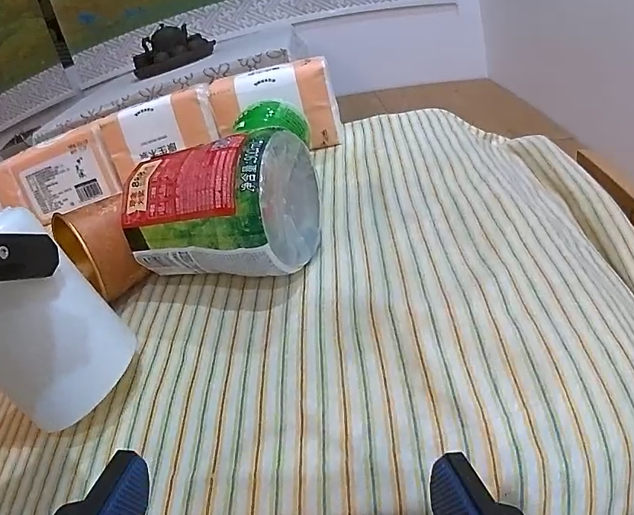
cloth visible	yes
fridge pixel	fridge not found
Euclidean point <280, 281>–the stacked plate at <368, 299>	stacked plate not visible
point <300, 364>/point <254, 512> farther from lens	point <300, 364>
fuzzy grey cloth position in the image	fuzzy grey cloth not visible
